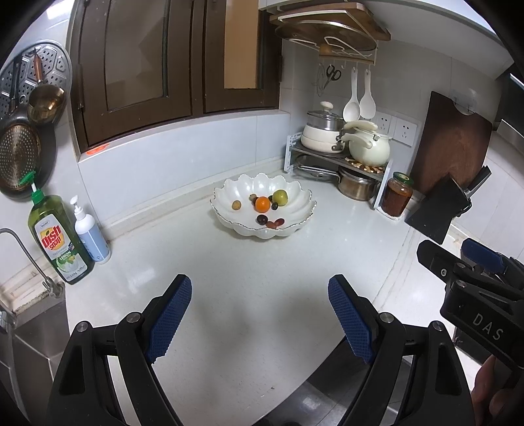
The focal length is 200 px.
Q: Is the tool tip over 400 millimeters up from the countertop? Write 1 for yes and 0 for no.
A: 0
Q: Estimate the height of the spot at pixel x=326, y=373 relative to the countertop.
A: Its height is 0 millimeters.
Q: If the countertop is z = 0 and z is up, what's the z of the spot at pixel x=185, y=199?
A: Its height is 21 millimeters.
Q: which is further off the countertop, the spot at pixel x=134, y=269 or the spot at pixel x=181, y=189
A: The spot at pixel x=181, y=189 is higher.
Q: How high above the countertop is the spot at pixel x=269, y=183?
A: Its height is 48 millimeters.
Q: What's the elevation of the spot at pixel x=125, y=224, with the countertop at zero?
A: Its height is 26 millimeters.
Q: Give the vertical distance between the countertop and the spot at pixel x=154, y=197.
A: Its height is 60 millimeters.
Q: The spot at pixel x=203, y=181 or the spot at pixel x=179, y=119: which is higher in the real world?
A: It's the spot at pixel x=179, y=119.
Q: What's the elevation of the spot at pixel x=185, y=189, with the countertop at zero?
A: It's 50 millimeters up.
